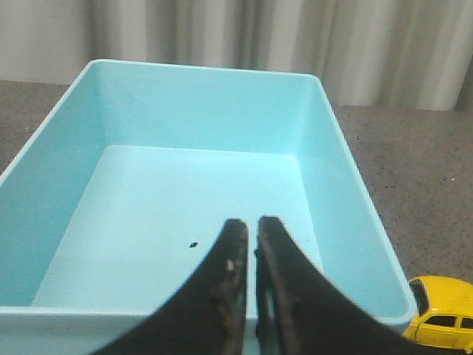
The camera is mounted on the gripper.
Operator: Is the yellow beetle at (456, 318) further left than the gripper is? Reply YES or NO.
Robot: NO
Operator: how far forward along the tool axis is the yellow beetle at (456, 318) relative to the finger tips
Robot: Roughly 15.6 cm ahead of the tips.
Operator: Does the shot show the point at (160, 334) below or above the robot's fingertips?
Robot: The point at (160, 334) appears below the robot's fingertips in the shot.
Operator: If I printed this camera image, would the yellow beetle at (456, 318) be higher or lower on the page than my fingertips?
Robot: The yellow beetle at (456, 318) is lower in the camera image.
